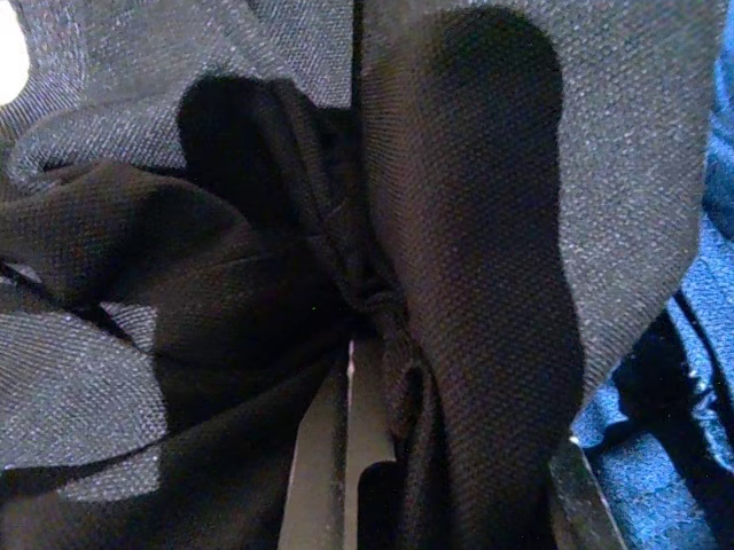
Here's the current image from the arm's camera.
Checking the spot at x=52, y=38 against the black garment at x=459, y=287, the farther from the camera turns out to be the spot at x=52, y=38.
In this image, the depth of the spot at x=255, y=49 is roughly 0.104m.
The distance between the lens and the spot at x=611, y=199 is 0.066m.
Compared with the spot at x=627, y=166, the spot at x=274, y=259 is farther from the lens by 0.033m.
